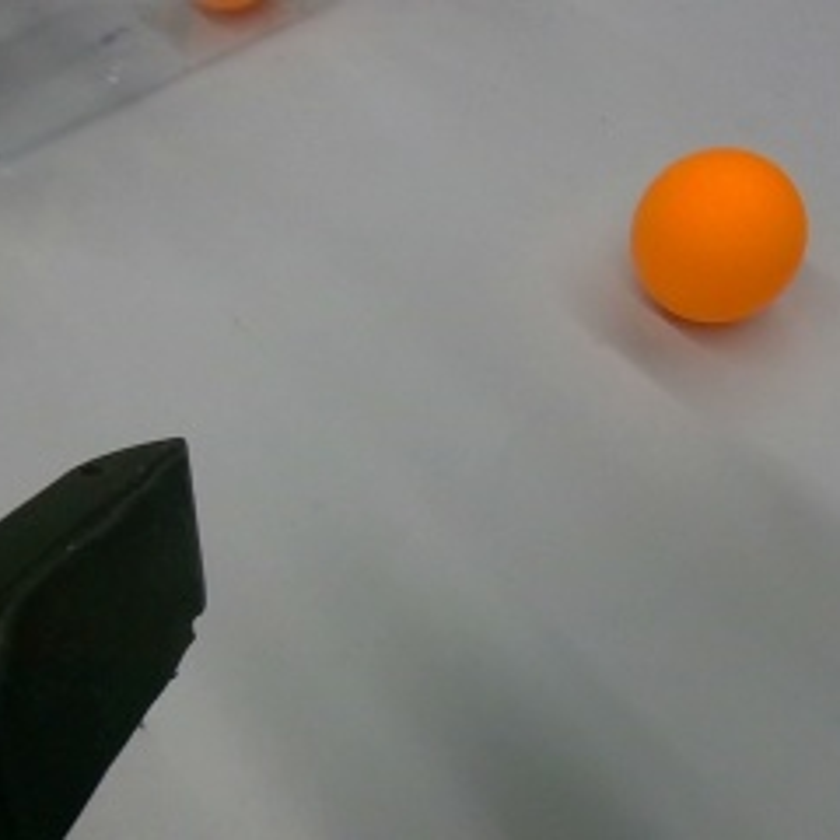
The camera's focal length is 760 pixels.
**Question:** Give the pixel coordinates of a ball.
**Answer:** (x=719, y=236)

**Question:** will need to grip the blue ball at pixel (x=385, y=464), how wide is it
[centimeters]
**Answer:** This photo doesn't show any blue ball.

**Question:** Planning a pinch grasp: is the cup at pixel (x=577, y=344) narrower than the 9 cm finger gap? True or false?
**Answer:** No cup in view, so I can't say.

